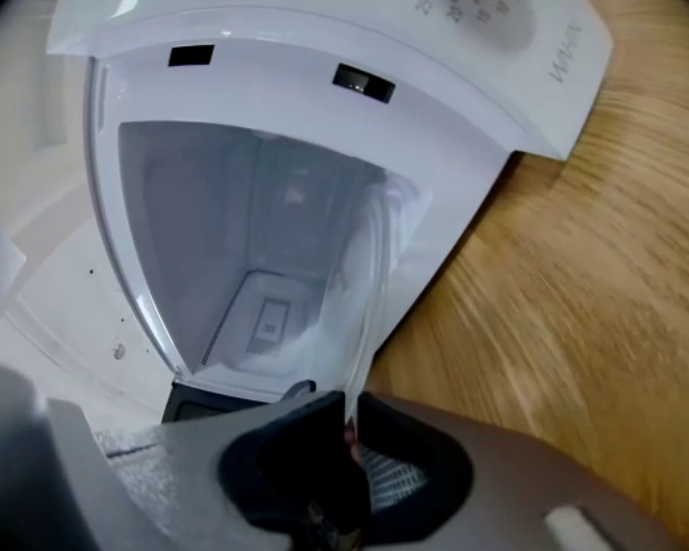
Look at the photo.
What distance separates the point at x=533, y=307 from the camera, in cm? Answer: 7.4 centimeters from the camera.
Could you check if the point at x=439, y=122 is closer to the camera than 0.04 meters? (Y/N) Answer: N
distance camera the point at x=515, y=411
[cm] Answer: The point at x=515, y=411 sits about 6.4 centimeters away.
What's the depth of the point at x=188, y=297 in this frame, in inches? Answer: About 8.5 inches from the camera.
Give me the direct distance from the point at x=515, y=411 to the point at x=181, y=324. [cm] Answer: Just about 31.1 centimeters.
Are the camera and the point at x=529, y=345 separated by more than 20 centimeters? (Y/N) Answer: N
